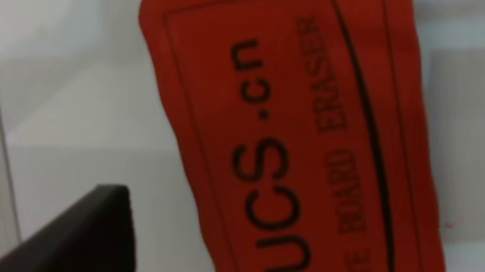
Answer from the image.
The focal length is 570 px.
(1) Find the left/right offset of the eraser seen at 287,119 relative to the tips of the gripper.
Solution: 0.8 cm to the left
(2) How far is the eraser seen at 287,119 from the tool's pointing line, up or down, in the wrist camera image?
Solution: 1.6 cm up
(3) how far in front of the tool tip is the eraser seen at 287,119, along the approach
Solution: 1.0 cm
